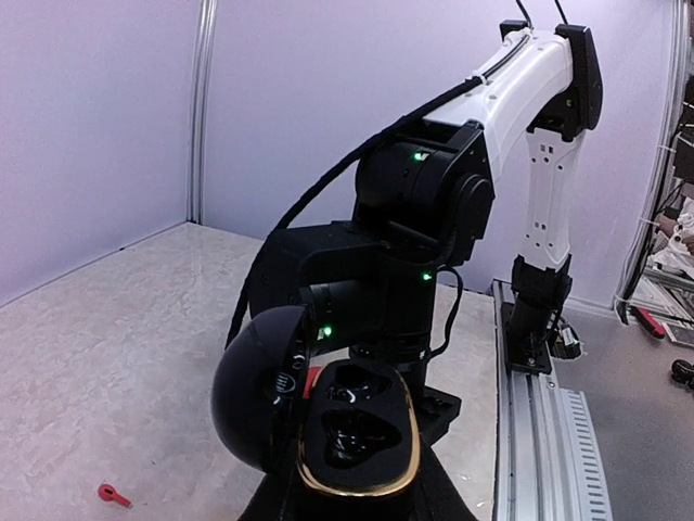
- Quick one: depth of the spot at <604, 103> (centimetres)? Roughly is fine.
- 58 centimetres
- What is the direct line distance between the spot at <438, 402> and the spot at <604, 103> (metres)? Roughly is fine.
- 0.66 metres
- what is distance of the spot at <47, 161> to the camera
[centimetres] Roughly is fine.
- 49 centimetres
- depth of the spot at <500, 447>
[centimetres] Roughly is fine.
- 35 centimetres
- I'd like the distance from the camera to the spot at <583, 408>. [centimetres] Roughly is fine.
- 40 centimetres
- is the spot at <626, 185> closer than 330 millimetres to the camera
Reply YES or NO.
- NO
